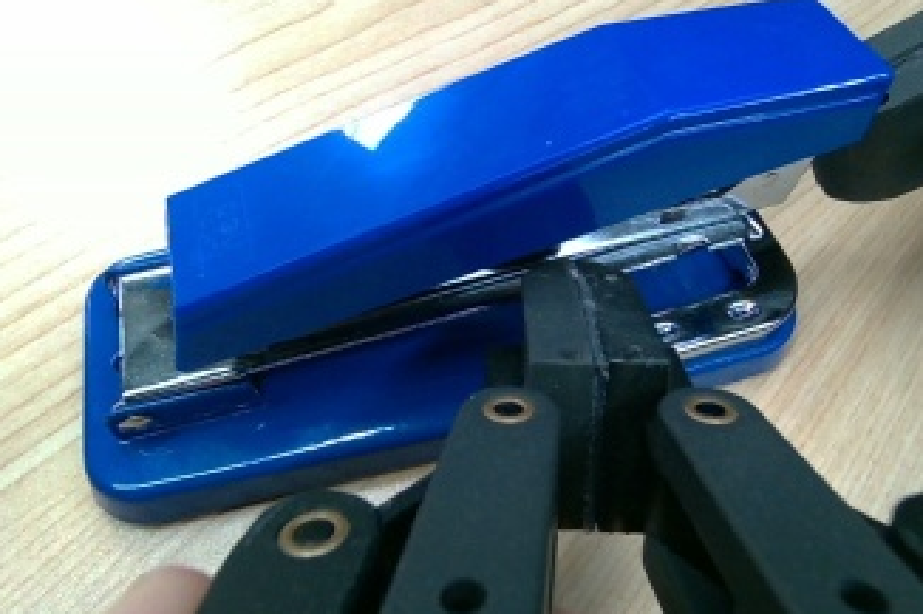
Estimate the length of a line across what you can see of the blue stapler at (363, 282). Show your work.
Real size ≈ 13.0 cm
Endpoints: (86, 356), (803, 166)
Size in the image = sqrt((803 - 86)^2 + (356 - 166)^2) = 742 px
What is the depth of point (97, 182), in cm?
13.6
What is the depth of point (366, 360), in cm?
10.6
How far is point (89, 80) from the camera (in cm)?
15.4
